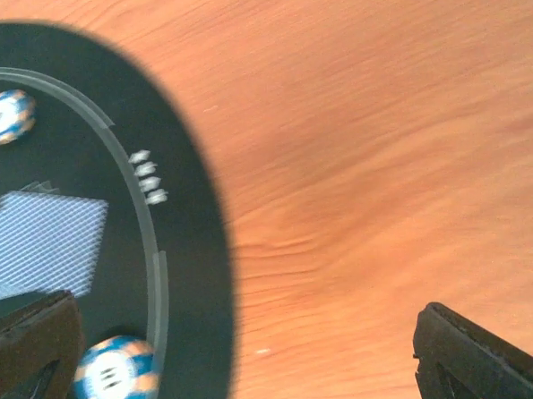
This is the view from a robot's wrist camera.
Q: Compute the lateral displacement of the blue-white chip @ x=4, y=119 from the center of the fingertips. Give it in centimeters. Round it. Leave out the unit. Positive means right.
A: -19
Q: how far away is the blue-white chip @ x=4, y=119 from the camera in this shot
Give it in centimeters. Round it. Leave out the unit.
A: 26
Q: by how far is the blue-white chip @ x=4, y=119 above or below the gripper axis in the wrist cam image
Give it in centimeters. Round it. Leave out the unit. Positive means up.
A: 1
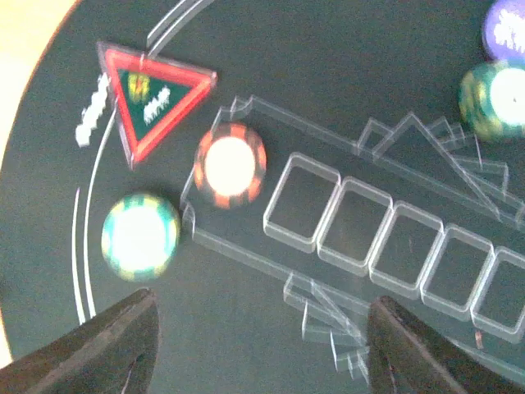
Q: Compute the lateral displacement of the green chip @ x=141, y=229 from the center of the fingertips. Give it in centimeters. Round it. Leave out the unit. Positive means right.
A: -7
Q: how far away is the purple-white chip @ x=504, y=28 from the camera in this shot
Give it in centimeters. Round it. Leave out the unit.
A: 19
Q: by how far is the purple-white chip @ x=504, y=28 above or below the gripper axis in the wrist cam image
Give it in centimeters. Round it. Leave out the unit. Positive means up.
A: 8
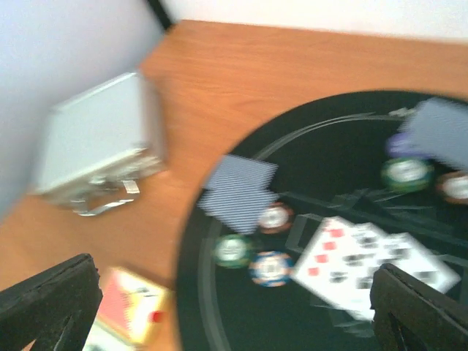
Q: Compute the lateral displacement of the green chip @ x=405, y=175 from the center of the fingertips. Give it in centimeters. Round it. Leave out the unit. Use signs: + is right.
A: 19
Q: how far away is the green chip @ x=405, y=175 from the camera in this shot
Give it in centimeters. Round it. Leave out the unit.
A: 32
